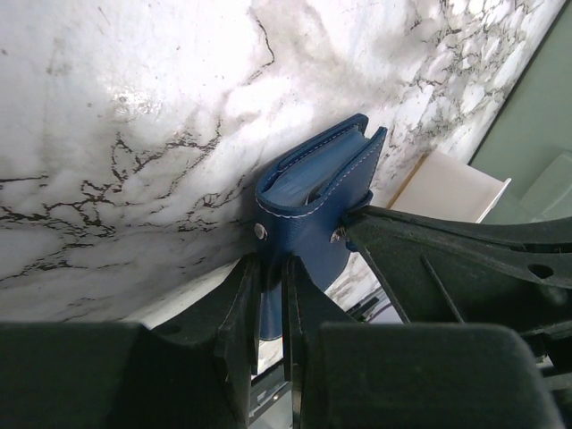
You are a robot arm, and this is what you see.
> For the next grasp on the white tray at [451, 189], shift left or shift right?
Right
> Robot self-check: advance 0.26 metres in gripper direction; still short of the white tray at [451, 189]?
No
